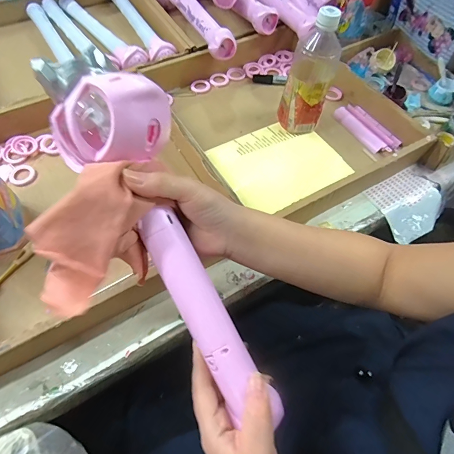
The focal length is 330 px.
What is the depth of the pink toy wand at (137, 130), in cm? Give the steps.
Opposite edges: (120, 71), (236, 423)
Real span ≈ 31.2 cm
Span in the image = √((236 - 120)² + (423 - 71)²) = 371 px
Distance = focal length × real span / span in the image = 330 × 31.2 / 371 = 27.8 cm
